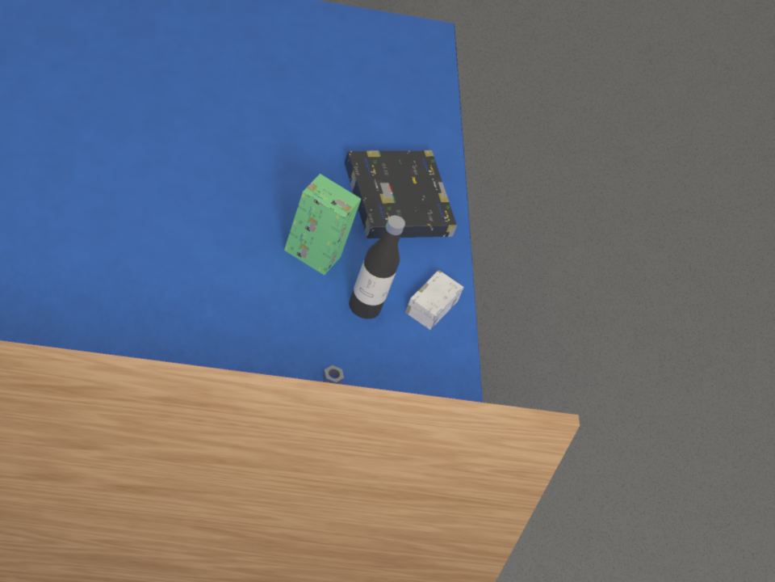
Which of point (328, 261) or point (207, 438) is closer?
point (207, 438)

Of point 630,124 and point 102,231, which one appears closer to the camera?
point 102,231

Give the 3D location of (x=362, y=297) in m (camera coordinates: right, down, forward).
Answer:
(-0.045, 0.011, 3.574)

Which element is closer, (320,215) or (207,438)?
(207,438)

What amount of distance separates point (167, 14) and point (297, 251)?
25.44 inches

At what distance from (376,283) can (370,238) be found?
0.218m

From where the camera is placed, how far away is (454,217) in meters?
3.783

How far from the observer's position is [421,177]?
3827 mm

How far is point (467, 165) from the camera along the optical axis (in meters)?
4.888

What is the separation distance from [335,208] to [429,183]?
334mm

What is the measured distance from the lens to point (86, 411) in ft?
9.739

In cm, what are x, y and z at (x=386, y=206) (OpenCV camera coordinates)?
(-0.2, -15.7, 375.6)

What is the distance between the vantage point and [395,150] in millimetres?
3857

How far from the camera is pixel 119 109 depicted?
3.793 m

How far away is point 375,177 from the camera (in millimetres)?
3797

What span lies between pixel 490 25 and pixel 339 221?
5.972 feet

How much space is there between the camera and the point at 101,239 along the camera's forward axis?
11.737 feet
